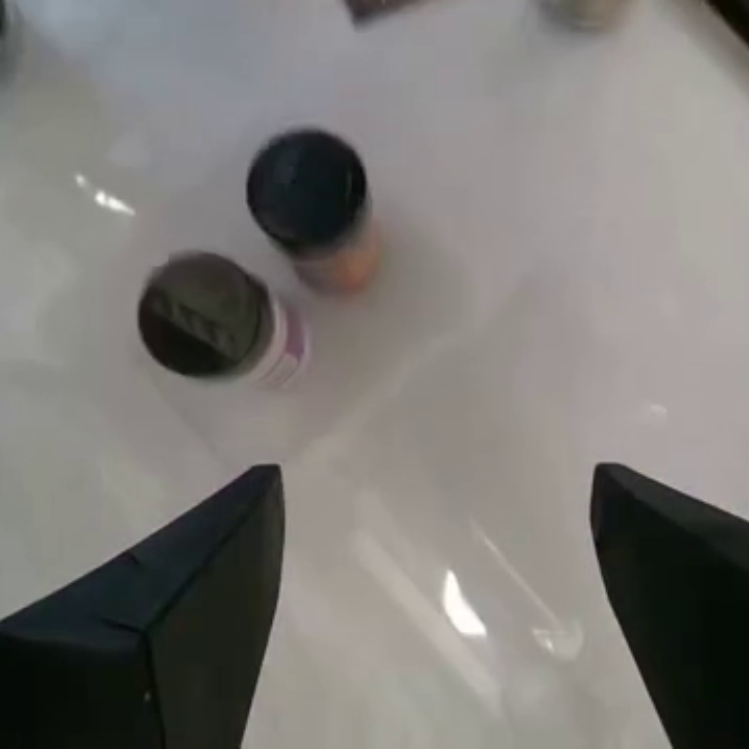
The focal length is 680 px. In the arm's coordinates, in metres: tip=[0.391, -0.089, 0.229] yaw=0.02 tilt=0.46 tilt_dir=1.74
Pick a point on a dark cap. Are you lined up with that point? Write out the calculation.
Dark cap: at (306, 175)
Where the gripper would land: (436, 455)
Offset right in the picture ≈ -0.047 m
Offset up in the picture ≈ 0.103 m
Picture right, in the arm's axes = (cos(yaw), sin(yaw)) = (cos(0.02), sin(0.02)) = (1.000, 0.020)
Picture up, in the arm's axes = (-sin(yaw), cos(yaw)) = (-0.020, 1.000)
Move = offset right × picture right + offset up × picture up = -0.047 × (1.000, 0.020) + 0.103 × (-0.020, 1.000) = (-0.049, 0.102) m
Goal = tip + move = (0.391, -0.089) + (-0.049, 0.102) = (0.342, 0.013) m
Distance to move = √((-0.049)² + 0.102²) = 0.113 m
Lined up (within 0.02 m)? 0.113 ≥ 0.02, so no
